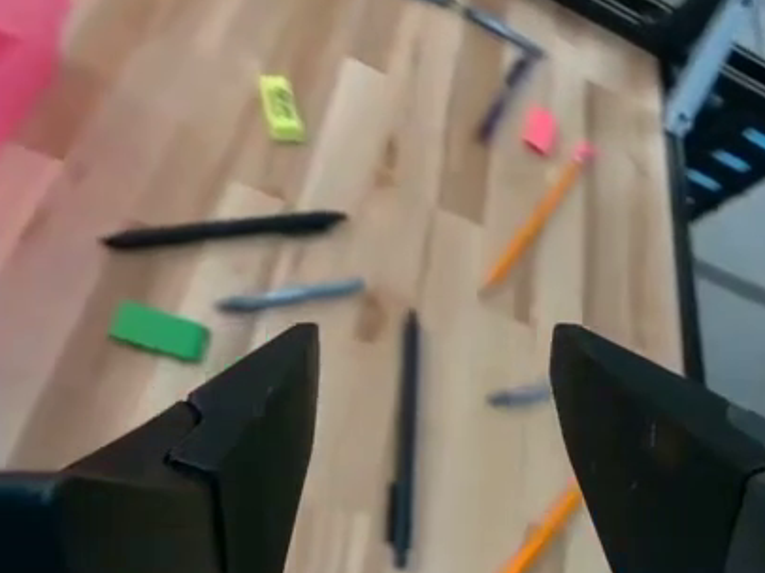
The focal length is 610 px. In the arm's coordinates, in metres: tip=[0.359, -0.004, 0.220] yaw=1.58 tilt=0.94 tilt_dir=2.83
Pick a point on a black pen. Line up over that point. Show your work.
Black pen: at (400, 496)
Where the gripper would land: (226, 511)
Offset right in the picture ~ 0.092 m
Offset up in the picture ~ 0.011 m
Picture right, in the arm's axes = (cos(yaw), sin(yaw)) = (cos(1.58), sin(1.58)) = (-0.009, 1.000)
Picture up, in the arm's axes = (-sin(yaw), cos(yaw)) = (-1.000, -0.009)
Move = offset right * picture right + offset up * picture up = 0.092 * (-0.009, 1.000) + 0.011 * (-1.000, -0.009) = (-0.012, 0.092) m
Goal = tip + move = (0.359, -0.004) + (-0.012, 0.092) = (0.347, 0.088) m
Distance to move = sqrt((-0.012)**2 + 0.092**2) = 0.093 m
Lined up to begin with (within 0.02 m)? 0.093 >= 0.02, so no
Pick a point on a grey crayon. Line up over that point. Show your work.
Grey crayon: at (296, 293)
Where the gripper would land: (226, 511)
Offset right in the picture ~ 0.024 m
Offset up in the picture ~ 0.119 m
Picture right, in the arm's axes = (cos(yaw), sin(yaw)) = (cos(1.58), sin(1.58)) = (-0.009, 1.000)
Picture up, in the arm's axes = (-sin(yaw), cos(yaw)) = (-1.000, -0.009)
Move = offset right * picture right + offset up * picture up = 0.024 * (-0.009, 1.000) + 0.119 * (-1.000, -0.009) = (-0.119, 0.023) m
Goal = tip + move = (0.359, -0.004) + (-0.119, 0.023) = (0.240, 0.019) m
Distance to move = sqrt((-0.119)**2 + 0.023**2) = 0.121 m
Lined up to begin with (within 0.02 m)? 0.121 >= 0.02, so no
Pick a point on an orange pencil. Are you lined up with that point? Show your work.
Orange pencil: at (543, 534)
Where the gripper would land: (226, 511)
Offset right in the picture ~ 0.184 m
Offset up in the picture ~ -0.006 m
Picture right, in the arm's axes = (cos(yaw), sin(yaw)) = (cos(1.58), sin(1.58)) = (-0.009, 1.000)
Picture up, in the arm's axes = (-sin(yaw), cos(yaw)) = (-1.000, -0.009)
Move = offset right * picture right + offset up * picture up = 0.184 * (-0.009, 1.000) + (-0.006) * (-1.000, -0.009) = (0.004, 0.184) m
Goal = tip + move = (0.359, -0.004) + (0.004, 0.184) = (0.363, 0.180) m
Distance to move = sqrt(0.004**2 + 0.184**2) = 0.184 m
Lined up (within 0.02 m)? 0.184 >= 0.02, so no
